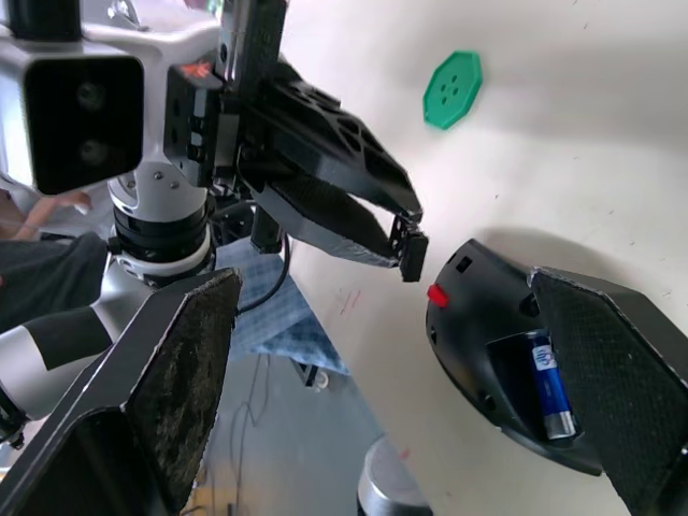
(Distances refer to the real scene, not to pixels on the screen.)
Kindly provide the distance between the spot at <219, 368> and the spot at <650, 225>. 5.9 inches
Compare the spot at <155, 374> with the spot at <248, 148>: which one is closer to the camera? the spot at <155, 374>
Is the separation between the spot at <659, 282> and the camera under 3 inches? Return a boolean. false
Can you measure the spot at <659, 282> to the spot at <155, 374>? 6.2 inches
What depth does the camera see the spot at <319, 105> at? 5.2 inches
Which object has the greater depth, the spot at <650, 225> or the spot at <219, 368>? the spot at <650, 225>
